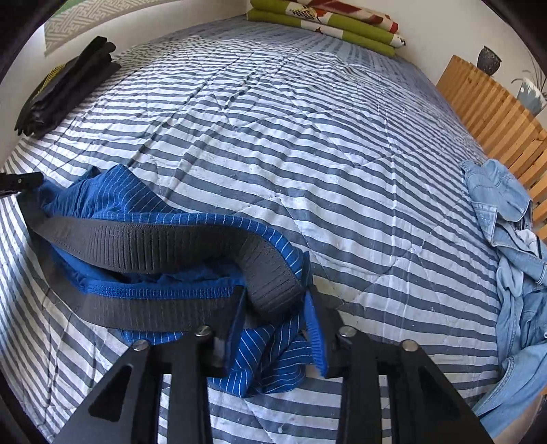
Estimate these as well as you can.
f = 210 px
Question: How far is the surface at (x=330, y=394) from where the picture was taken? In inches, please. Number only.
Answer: 4.4

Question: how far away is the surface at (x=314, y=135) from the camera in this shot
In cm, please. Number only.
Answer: 20.9

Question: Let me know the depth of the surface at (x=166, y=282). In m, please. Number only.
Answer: 0.112

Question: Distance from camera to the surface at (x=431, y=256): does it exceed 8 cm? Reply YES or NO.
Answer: YES

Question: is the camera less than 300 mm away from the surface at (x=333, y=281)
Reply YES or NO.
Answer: YES

